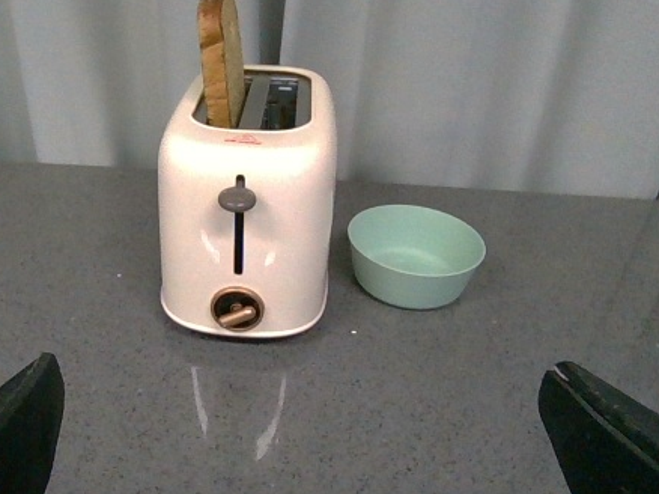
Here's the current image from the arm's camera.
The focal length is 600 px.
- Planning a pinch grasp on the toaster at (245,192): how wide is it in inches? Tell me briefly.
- I'd estimate 4.8 in.
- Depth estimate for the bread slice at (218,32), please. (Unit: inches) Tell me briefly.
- Maybe 16.8 in.
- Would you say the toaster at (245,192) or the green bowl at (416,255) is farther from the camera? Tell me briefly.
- The green bowl is the farther one.
